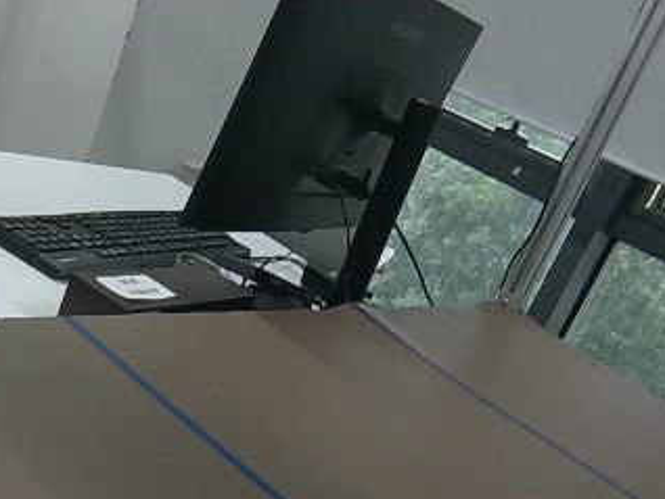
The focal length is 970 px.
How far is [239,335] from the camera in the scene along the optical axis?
0.86 metres

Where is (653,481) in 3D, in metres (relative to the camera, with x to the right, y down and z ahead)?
(0.312, 0.226, 0.949)

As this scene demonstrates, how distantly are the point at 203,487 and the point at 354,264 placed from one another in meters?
0.65

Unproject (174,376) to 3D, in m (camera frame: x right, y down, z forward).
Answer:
(-0.120, 0.097, 0.729)

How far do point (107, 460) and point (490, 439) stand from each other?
0.41m

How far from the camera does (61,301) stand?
95.1cm

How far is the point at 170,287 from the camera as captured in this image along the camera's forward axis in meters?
1.02

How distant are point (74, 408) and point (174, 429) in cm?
7.1

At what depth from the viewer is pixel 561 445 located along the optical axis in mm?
938

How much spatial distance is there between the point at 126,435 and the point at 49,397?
0.06m

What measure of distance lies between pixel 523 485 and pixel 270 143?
455mm

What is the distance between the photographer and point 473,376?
102.6cm

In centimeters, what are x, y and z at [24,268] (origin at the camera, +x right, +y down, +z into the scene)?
(-35.1, 2.1, 108.8)

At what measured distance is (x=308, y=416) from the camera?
2.495 ft

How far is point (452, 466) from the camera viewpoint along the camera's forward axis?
0.78 metres

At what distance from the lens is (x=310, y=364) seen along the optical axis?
34.20 inches

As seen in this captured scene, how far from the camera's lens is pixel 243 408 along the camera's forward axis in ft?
2.38
